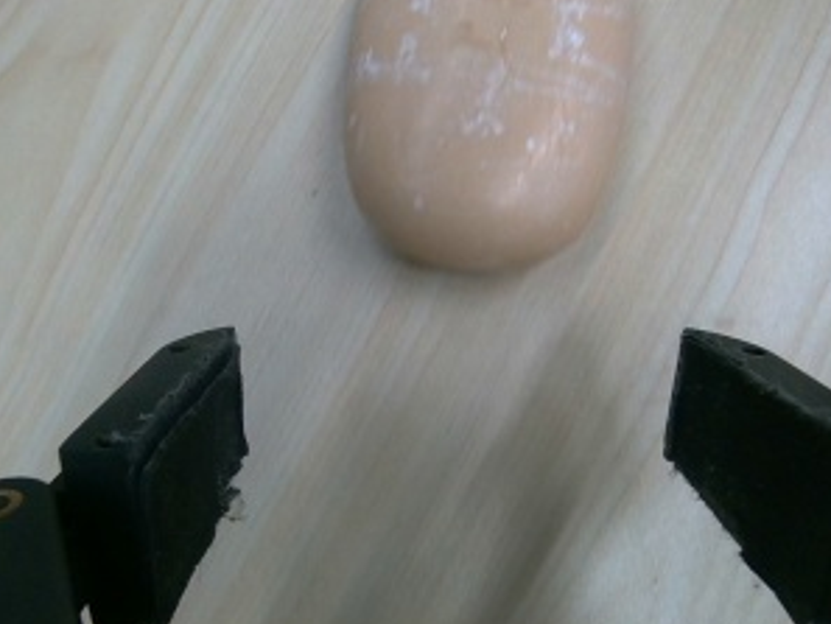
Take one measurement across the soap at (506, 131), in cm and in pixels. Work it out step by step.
Actual size ≈ 5.4 cm
Edge pixels: (345, 131), (619, 131)
Apparent size = 619 - 345 = 274 px
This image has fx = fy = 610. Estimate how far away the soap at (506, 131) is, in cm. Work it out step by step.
Distance = focal length × actual size / apparent size = 610 × 5.4 / 274 = 12.0 cm
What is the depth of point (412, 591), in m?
0.130
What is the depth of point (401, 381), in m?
0.136
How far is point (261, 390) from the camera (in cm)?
13.8
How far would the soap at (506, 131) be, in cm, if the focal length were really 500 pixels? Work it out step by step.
Distance = focal length × actual size / apparent size = 500 × 5.4 / 274 = 9.9 cm
